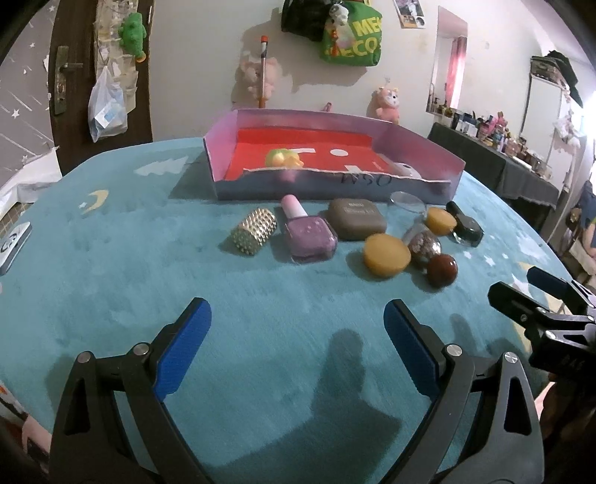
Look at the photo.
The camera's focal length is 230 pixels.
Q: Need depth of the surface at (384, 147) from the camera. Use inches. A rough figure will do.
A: 17 in
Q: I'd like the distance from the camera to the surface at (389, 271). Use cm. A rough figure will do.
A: 15 cm
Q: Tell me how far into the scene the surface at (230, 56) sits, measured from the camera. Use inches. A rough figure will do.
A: 36 in
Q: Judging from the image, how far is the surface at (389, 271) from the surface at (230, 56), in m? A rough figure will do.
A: 1.33 m
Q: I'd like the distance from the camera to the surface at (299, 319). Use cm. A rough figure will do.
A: 13 cm
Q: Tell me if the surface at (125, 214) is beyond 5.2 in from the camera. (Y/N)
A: Y
